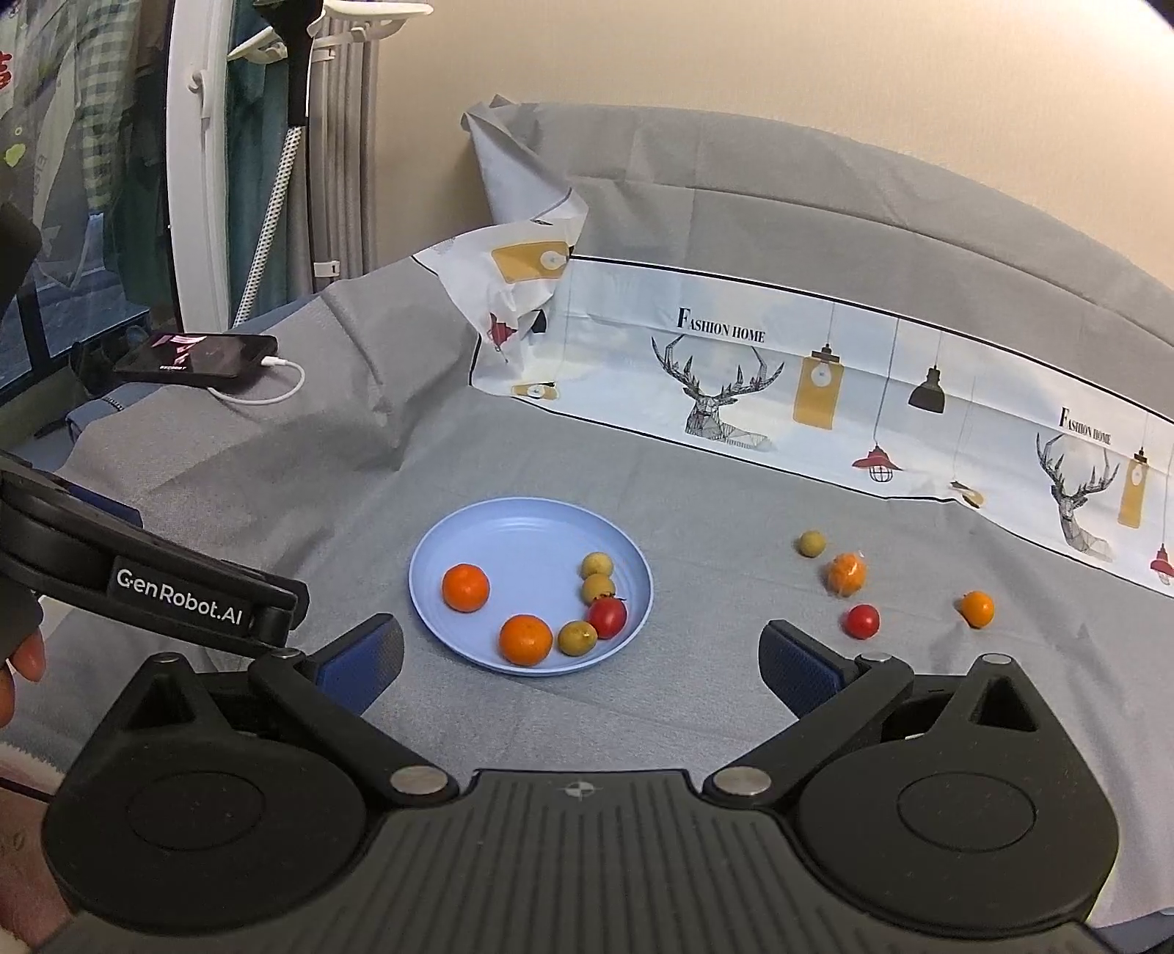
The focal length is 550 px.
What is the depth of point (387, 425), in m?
0.522
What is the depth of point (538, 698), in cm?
36.5
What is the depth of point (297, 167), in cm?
71.8
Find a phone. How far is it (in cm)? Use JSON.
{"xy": [165, 359], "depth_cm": 36.7}
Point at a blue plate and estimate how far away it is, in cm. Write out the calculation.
Location: (532, 544)
Opposite edges: (409, 586), (652, 586)
Size in pixels = 652 - 409 = 243 px
True size ≈ 19.5 cm
Distance = focal length · true size / size in pixels = 550 · 19.5 / 243 = 44.1 cm
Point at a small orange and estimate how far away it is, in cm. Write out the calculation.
Location: (523, 641)
Opposite edges: (500, 632), (550, 649)
Size in pixels = √((550 - 500)² + (649 - 632)²) = 53 px
True size ≈ 3.8 cm
Distance = focal length · true size / size in pixels = 550 · 3.8 / 53 = 39.4 cm
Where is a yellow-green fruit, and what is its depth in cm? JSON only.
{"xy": [596, 584], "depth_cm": 43.6}
